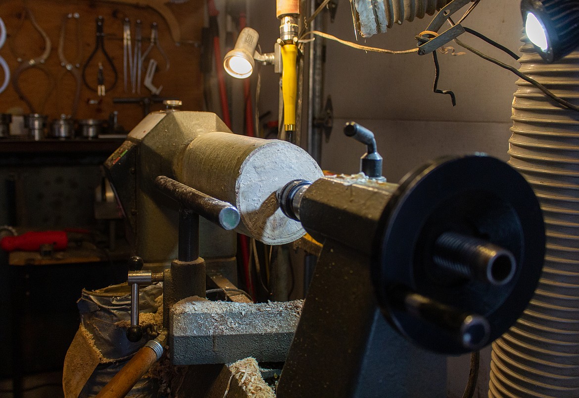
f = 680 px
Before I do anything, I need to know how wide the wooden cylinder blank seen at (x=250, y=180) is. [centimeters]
~12.9 cm
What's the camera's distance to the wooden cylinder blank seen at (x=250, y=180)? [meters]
~0.890 m
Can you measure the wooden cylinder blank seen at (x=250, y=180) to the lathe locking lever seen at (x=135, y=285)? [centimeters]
~24.8 cm
